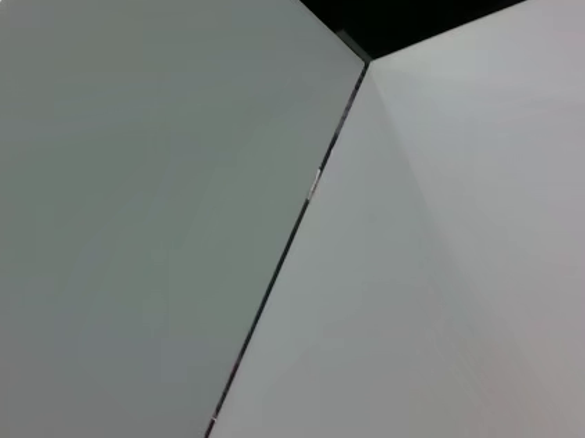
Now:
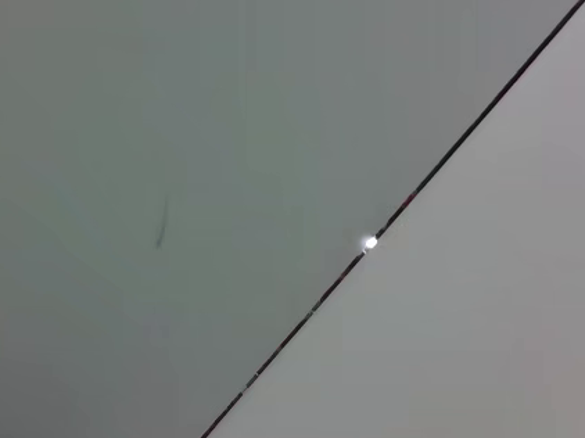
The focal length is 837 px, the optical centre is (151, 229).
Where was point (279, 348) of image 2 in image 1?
out of view
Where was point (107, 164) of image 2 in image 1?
out of view
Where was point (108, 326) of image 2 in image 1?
out of view
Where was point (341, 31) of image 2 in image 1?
[113, 284]
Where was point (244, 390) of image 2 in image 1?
out of view
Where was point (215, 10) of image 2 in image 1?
out of view
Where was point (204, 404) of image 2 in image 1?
out of view
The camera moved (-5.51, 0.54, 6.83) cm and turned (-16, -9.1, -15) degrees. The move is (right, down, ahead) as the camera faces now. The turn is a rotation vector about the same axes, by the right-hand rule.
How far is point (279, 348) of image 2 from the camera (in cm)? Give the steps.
Same point in image 1: out of view, so can't triangulate
Estimated depth ≈ 74.5 cm
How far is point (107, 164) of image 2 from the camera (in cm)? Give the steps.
Same point in image 1: out of view, so can't triangulate
Estimated depth ≈ 67.5 cm
